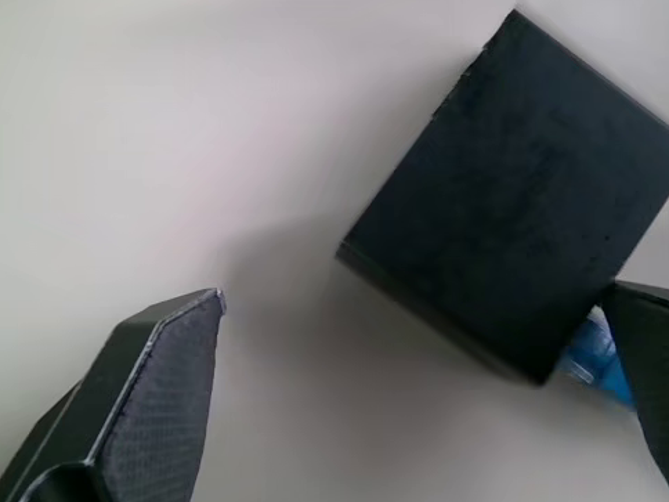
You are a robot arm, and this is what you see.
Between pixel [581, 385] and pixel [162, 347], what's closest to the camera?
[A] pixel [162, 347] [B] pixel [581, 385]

A

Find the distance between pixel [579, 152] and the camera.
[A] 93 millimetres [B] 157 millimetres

A

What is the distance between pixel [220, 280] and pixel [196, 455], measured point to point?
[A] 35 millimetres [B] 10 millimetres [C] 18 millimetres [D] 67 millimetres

A

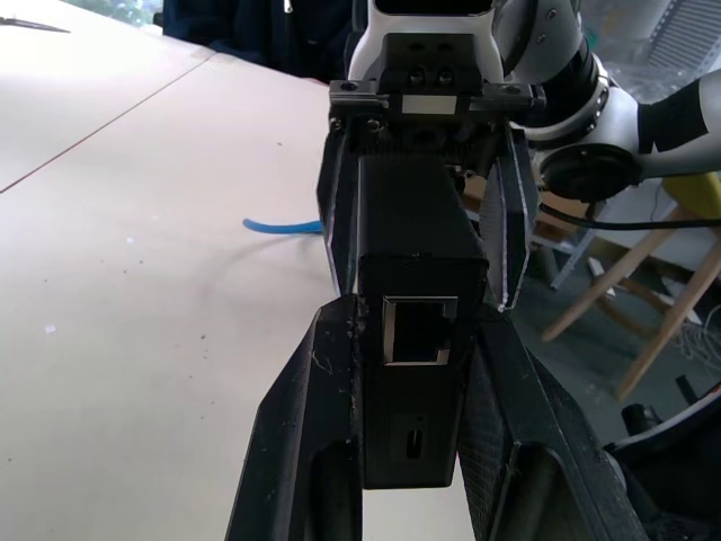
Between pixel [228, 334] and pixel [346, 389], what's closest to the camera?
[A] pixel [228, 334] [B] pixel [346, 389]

B

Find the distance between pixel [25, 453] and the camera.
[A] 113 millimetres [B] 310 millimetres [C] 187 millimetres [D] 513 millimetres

C

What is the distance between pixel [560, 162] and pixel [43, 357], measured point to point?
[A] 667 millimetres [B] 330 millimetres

B

